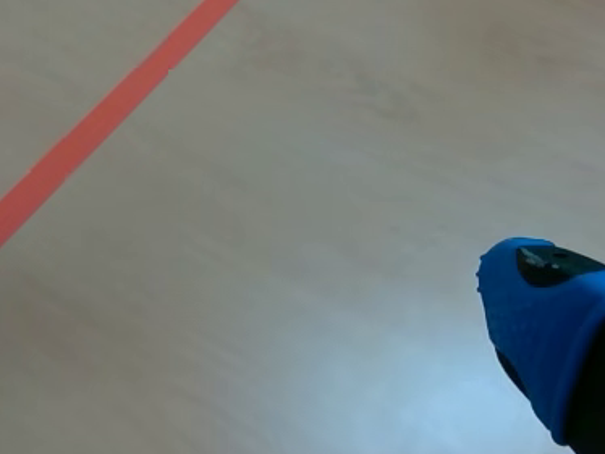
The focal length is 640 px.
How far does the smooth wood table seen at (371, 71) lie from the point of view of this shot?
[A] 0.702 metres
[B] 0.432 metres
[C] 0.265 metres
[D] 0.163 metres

B

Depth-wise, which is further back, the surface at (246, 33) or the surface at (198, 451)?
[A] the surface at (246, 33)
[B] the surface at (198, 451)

A

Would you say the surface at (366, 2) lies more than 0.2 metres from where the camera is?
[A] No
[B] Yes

B

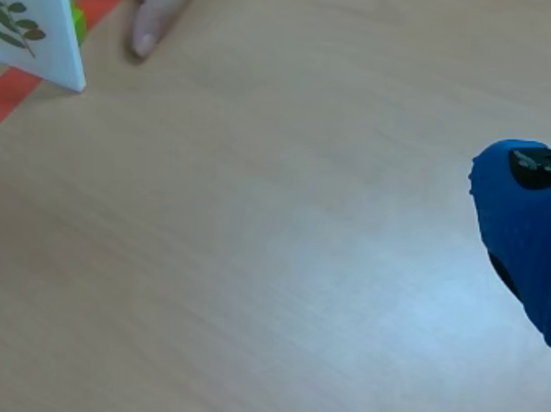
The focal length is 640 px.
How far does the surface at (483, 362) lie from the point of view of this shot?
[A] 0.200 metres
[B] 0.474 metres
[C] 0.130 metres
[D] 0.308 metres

D

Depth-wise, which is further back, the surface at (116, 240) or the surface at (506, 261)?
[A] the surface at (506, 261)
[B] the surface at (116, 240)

B

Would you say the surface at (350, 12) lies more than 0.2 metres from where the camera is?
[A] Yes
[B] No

A

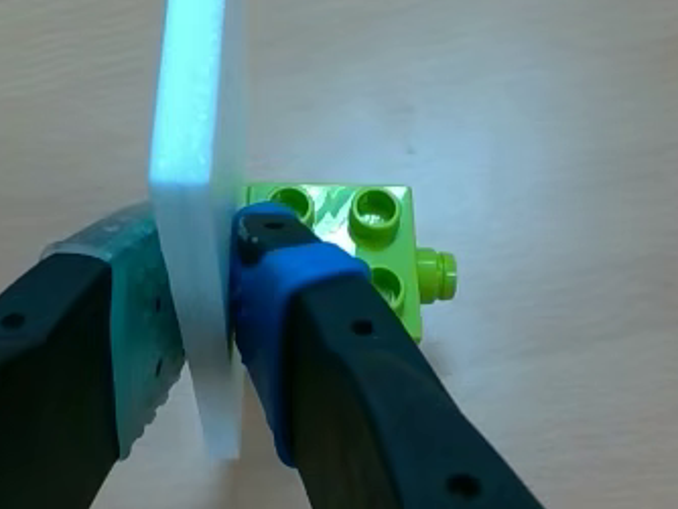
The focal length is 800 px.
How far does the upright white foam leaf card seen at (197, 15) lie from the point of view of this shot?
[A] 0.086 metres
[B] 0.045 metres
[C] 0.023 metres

A

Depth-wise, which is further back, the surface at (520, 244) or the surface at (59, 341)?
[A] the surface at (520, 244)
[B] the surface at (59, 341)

A

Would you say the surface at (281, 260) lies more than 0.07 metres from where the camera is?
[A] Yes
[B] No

A

